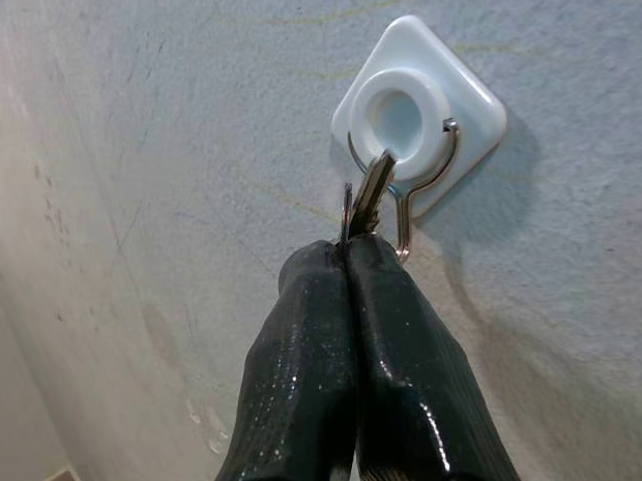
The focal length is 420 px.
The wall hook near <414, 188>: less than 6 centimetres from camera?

no

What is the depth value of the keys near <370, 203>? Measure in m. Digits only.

0.121

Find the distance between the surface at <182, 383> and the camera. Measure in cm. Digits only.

32.6

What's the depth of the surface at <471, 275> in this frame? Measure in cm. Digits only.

12.1

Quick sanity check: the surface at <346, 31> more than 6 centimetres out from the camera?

yes

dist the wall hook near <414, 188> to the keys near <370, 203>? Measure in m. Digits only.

0.013

